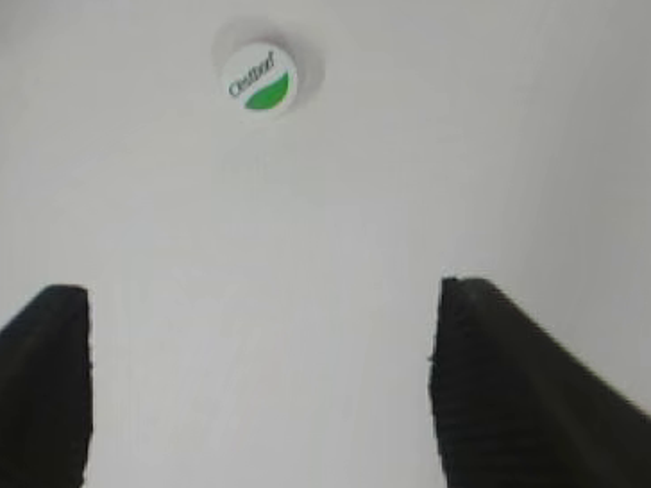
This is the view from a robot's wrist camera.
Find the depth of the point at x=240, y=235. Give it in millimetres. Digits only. 351
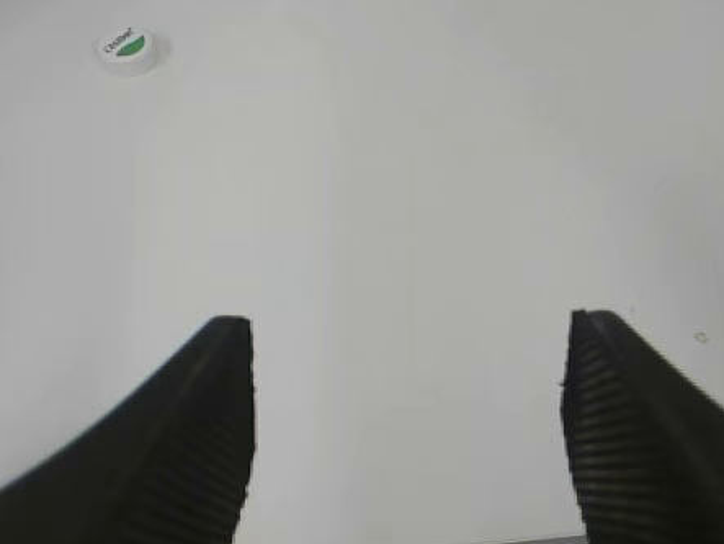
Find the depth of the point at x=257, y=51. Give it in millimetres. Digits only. 463
